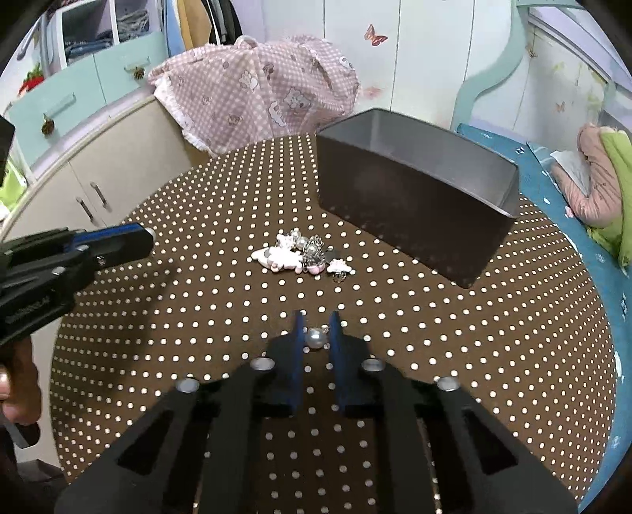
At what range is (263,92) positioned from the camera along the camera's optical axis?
0.608 meters

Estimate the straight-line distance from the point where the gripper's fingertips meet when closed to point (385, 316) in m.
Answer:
0.044

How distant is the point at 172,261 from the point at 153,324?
58mm

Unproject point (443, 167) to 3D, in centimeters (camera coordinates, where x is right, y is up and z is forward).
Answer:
(11.7, 8.3, 19.0)

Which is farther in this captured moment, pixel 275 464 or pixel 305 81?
pixel 305 81

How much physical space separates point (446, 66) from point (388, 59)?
327 mm

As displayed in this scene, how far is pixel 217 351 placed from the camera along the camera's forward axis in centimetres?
13.1

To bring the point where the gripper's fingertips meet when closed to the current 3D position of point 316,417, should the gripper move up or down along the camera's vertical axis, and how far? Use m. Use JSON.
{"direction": "down", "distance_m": 0.046}

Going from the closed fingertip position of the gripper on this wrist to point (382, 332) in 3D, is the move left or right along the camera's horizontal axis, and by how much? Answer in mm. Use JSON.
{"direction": "right", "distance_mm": 39}

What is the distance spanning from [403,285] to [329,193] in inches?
3.55

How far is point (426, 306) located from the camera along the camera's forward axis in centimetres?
14.4

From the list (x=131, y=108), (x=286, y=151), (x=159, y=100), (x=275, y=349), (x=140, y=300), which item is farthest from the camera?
(x=159, y=100)

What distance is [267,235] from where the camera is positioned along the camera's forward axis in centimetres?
19.0

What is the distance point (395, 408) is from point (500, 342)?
121 mm

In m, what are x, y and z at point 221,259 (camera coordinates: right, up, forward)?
(-0.071, -0.002, 0.175)

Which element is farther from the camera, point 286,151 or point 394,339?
point 286,151

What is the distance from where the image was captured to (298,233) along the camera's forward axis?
18.0cm

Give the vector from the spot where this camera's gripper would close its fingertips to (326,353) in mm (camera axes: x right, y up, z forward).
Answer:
(5, -17, 1)

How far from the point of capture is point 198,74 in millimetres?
579

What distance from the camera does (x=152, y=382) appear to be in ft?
0.375

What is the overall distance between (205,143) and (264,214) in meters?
0.791

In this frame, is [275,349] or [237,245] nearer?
[275,349]

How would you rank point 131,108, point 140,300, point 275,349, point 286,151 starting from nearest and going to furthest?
point 275,349 < point 140,300 < point 286,151 < point 131,108

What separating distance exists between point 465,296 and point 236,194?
0.720 ft

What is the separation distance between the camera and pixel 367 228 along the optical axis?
7.24 inches

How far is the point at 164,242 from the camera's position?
0.629ft

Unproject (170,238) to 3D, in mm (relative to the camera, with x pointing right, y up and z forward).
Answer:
(-133, 17, 193)
